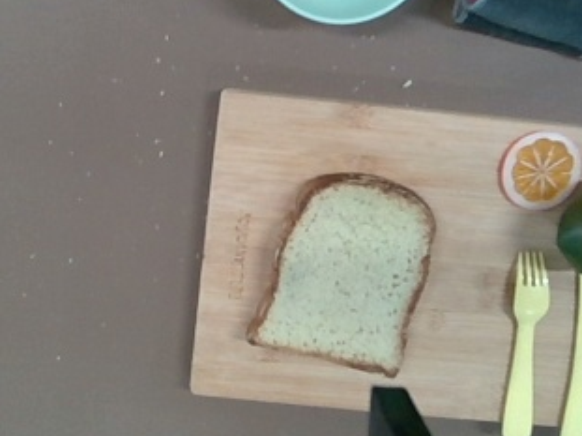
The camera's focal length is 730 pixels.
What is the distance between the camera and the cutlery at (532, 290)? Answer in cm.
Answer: 52.5 cm.
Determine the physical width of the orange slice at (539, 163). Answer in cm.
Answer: 5.7 cm.
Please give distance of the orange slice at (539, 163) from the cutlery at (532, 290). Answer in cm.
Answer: 9.4 cm.
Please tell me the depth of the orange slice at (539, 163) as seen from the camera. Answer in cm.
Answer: 51.1 cm.
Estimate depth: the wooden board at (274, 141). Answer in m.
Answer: 0.514 m.
